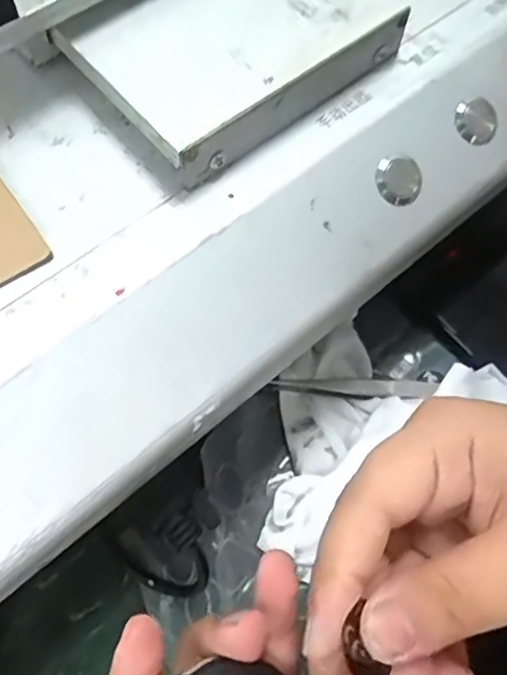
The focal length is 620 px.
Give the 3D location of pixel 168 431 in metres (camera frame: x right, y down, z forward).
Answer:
(-0.031, 0.033, 0.228)

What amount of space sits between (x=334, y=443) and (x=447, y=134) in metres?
0.165

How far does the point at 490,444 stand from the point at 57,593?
22.4 centimetres

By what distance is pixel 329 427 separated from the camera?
0.341 metres

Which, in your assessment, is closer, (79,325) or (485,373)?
(79,325)

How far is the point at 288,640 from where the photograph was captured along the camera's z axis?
0.201m

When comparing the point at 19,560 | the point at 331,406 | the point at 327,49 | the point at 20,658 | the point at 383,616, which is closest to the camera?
the point at 383,616

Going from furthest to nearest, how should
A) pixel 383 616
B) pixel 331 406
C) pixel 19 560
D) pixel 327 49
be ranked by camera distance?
pixel 331 406
pixel 327 49
pixel 19 560
pixel 383 616

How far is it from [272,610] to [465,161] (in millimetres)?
197

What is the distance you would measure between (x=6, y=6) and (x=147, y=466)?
0.566 feet

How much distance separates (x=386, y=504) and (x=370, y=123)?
155mm

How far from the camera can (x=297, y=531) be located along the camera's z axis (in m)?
0.320

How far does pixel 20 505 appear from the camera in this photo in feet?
0.691

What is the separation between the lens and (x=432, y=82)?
26.1cm

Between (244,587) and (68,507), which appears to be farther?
(244,587)

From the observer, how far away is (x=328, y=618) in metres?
0.174

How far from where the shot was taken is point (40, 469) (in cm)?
21.3

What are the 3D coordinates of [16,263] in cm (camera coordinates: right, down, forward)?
(-8.6, -2.7, 22.1)

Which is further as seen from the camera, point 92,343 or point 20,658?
point 20,658

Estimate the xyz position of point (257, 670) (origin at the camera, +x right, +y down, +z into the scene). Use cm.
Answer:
(0.1, 9.7, 19.2)

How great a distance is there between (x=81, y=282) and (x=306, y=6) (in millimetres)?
146

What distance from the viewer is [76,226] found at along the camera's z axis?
23.0 centimetres

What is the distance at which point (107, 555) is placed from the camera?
322 millimetres
